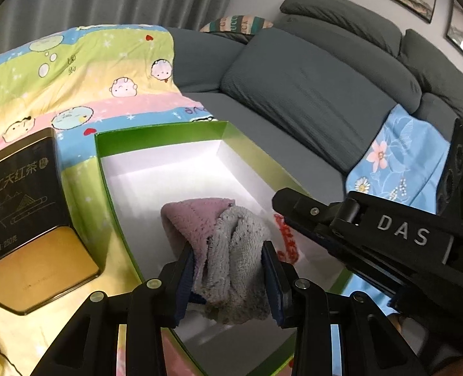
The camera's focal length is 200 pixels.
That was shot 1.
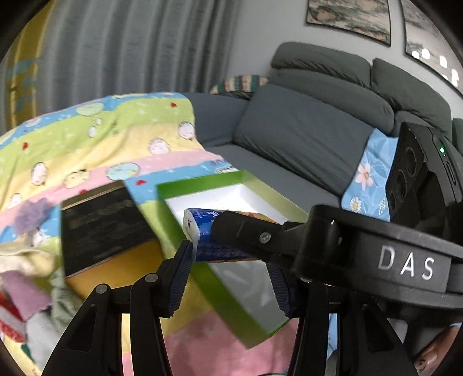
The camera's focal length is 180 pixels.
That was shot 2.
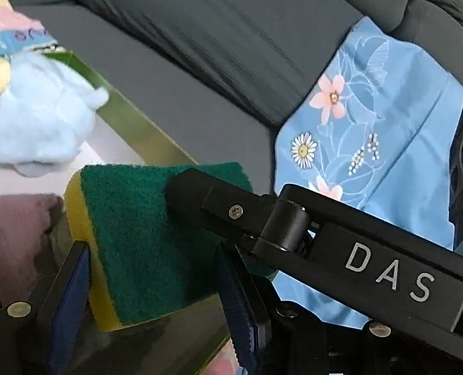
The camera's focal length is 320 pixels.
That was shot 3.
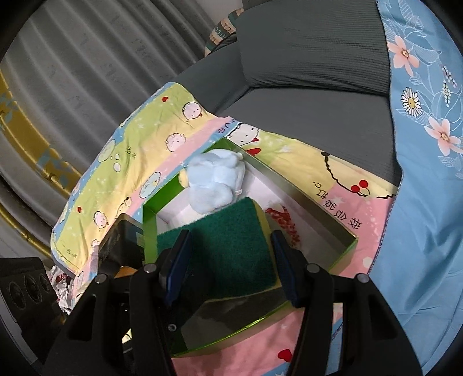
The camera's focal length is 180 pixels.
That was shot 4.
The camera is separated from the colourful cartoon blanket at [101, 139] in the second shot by 43 cm.
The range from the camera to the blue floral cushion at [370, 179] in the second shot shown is 48 cm.
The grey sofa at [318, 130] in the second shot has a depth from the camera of 59 cm.
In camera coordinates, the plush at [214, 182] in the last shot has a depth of 25 cm.
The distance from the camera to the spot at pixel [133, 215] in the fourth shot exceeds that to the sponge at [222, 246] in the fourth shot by 36 cm.
